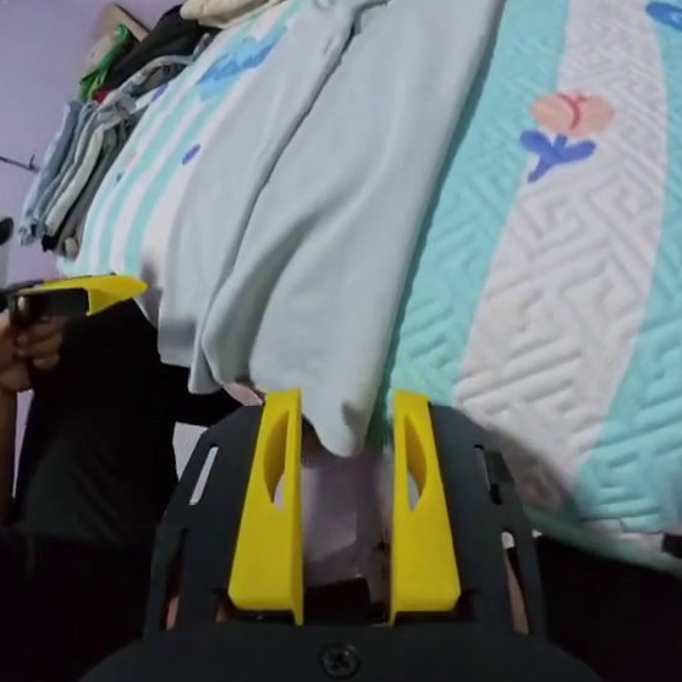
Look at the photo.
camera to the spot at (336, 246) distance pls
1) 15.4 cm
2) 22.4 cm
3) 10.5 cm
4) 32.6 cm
2
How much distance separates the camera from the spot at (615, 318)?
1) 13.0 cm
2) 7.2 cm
1
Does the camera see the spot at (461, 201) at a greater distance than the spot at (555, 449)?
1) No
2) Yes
2
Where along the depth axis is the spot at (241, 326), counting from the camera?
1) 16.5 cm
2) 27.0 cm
2
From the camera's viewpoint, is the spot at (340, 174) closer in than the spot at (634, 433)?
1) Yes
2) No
2
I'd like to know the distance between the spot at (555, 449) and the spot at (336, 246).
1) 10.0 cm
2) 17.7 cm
2
